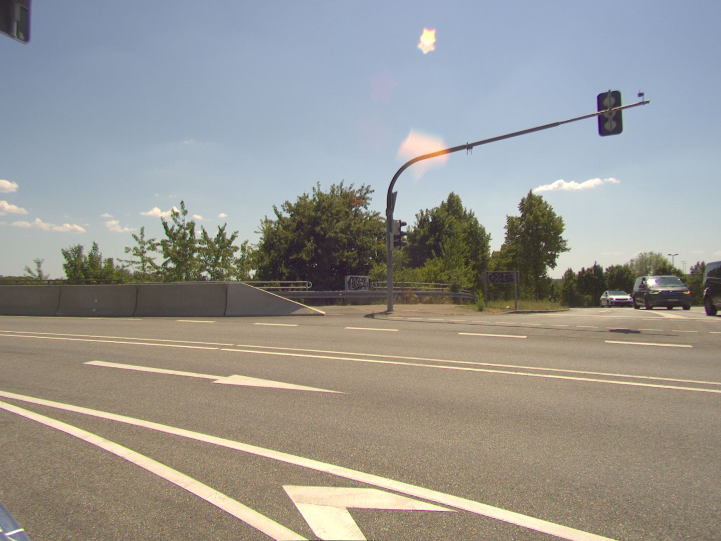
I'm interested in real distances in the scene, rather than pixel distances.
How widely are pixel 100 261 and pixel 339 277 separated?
12.8 metres

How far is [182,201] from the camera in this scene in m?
20.8

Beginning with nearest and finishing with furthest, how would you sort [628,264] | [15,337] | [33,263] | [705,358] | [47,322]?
[705,358] → [15,337] → [47,322] → [33,263] → [628,264]

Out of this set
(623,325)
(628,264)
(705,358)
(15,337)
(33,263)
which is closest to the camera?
(705,358)

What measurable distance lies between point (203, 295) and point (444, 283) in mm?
15961

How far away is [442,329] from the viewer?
38.1 ft

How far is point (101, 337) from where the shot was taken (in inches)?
421

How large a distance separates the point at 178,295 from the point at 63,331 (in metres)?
4.33

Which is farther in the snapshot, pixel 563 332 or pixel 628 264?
pixel 628 264

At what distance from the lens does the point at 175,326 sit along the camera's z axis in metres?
12.9

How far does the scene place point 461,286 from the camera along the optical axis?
87.8 feet

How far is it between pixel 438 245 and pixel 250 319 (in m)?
19.8

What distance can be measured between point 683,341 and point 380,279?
47.5 feet

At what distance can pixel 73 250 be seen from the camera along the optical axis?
2252 centimetres

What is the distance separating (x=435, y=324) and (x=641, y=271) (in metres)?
79.3

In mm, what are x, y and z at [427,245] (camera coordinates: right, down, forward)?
(4754, -1706, 32524)

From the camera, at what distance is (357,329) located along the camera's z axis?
11859 mm

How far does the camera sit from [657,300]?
24968 mm

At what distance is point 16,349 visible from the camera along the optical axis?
29.5 feet

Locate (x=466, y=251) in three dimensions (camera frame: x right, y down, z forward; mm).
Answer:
(7756, -1373, 33668)

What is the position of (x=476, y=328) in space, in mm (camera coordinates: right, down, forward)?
(2990, 1461, 11809)

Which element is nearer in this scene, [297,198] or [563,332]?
[563,332]

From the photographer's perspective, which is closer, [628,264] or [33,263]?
[33,263]
